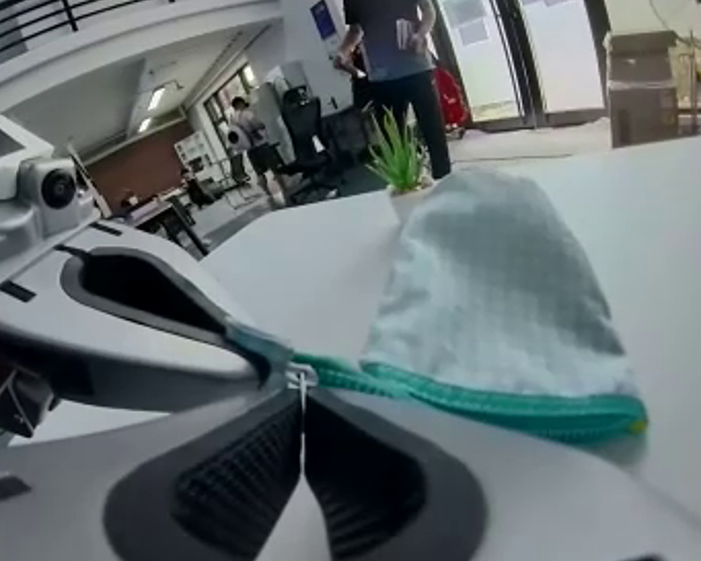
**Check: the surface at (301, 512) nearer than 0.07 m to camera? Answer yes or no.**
no

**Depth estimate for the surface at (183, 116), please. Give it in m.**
4.64

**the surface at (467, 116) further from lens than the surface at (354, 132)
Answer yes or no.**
no

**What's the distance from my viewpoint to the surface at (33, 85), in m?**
1.71

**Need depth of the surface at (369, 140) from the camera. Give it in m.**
3.76

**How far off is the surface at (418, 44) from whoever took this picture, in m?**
1.45

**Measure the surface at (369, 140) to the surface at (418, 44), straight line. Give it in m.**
2.37

